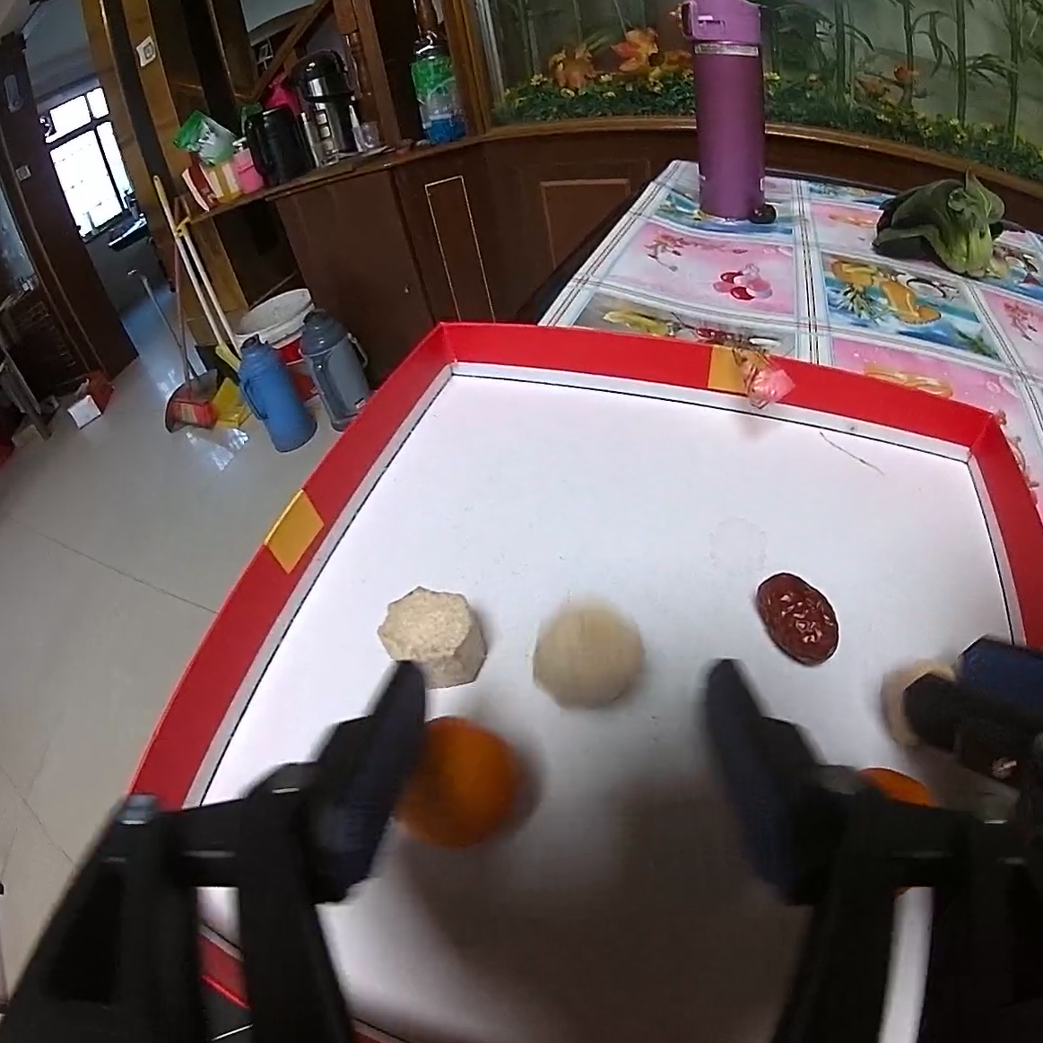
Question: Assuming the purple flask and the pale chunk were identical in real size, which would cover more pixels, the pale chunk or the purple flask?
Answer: the pale chunk

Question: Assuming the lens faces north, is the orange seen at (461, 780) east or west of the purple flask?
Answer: west

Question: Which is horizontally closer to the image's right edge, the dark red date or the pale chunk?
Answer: the dark red date

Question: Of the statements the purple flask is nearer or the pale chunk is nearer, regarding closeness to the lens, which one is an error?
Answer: the purple flask is nearer

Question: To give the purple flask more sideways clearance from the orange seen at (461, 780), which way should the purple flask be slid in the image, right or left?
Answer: right

